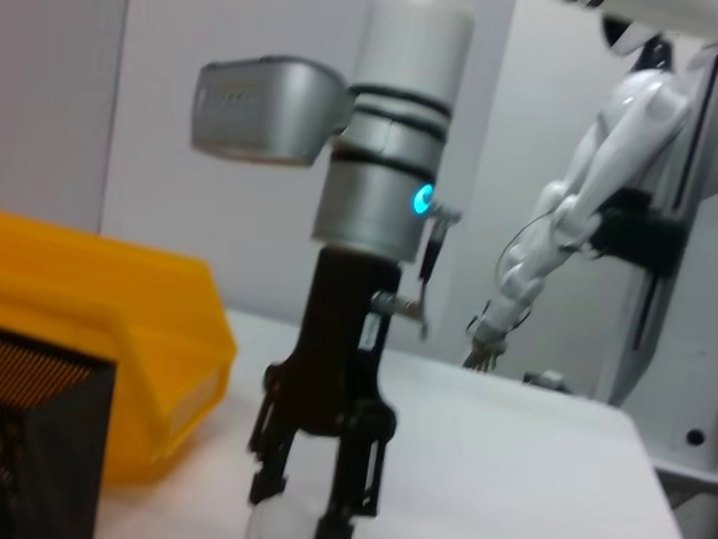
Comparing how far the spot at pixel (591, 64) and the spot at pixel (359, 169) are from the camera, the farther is the spot at pixel (591, 64).
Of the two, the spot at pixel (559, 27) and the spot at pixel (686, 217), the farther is the spot at pixel (559, 27).
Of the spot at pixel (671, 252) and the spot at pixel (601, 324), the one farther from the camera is the spot at pixel (601, 324).
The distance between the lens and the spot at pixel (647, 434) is 2.05 m.
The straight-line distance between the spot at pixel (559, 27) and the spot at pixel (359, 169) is 2.28 m.
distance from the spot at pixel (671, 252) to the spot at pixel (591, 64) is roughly 0.78 m
